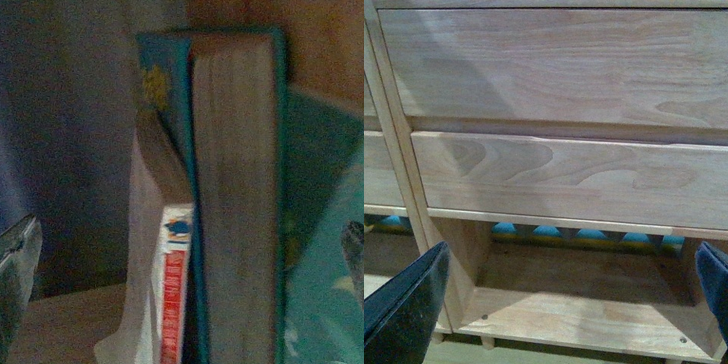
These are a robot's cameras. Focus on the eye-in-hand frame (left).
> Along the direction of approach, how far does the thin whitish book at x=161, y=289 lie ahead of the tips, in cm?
6.1 cm
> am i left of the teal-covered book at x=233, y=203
yes
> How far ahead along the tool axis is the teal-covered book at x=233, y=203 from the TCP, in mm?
84 mm
